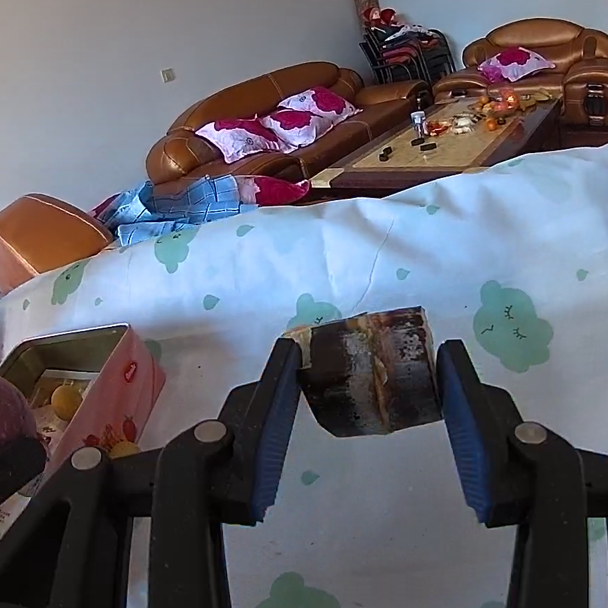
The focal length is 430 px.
In the photo, the yellow fruit located at (x=67, y=399) appears, relative to the cut stub, more to the left.
The depth of the yellow fruit located at (x=67, y=399) relative to the cut stub, from the camera's perspective: farther.
